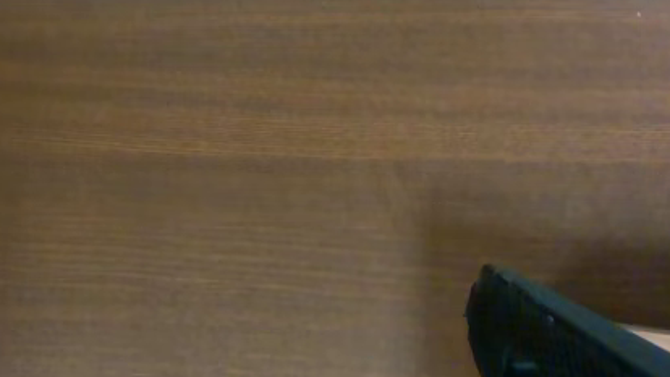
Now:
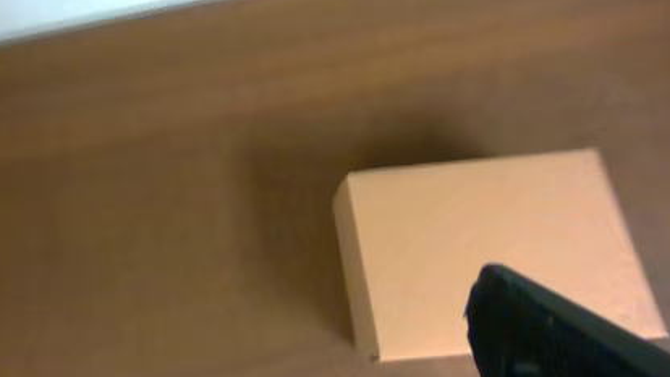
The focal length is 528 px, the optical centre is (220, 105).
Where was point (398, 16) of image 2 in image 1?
[660, 71]
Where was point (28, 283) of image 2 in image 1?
[114, 322]
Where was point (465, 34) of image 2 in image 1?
out of view
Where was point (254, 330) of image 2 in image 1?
out of view
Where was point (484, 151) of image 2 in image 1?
out of view
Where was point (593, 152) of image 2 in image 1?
out of view
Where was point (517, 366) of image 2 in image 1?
on the gripper
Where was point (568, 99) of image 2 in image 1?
out of view
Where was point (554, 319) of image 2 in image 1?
on the gripper
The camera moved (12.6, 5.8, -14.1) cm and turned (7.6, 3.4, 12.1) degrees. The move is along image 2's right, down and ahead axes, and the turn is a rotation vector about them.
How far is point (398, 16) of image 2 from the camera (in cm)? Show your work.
Same point in image 1: (660, 71)
Lens distortion: small
Without the rotation = (660, 71) rotated by (-7.6, -3.4, -12.1) degrees = (597, 57)
Disparity in x = 597 - 398 = 199 px
Pixels from centre = 597 - 220 = 377 px
Depth = (focal length * move right - pixels from centre * move ahead) / disparity = (528 * 12.6 - 377 * (-14.1)) / 199 = (6652.8 - (-5315.7)) / 199 = 11968.5 / 199 = 60.1 cm
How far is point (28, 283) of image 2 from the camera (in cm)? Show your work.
Same point in image 1: (114, 322)
Lens distortion: small
Without the rotation = (114, 322) rotated by (-7.6, -3.4, -12.1) degrees = (132, 435)
Disparity in y = 435 - 283 = 152 px
Pixels from centre = 435 - 105 = 330 px
Depth = (focal length * move down - pixels from centre * move ahead) / disparity = (528 * 5.8 - 330 * (-14.1)) / 152 = (3062.4 - (-4653)) / 152 = 7715.4 / 152 = 50.8 cm
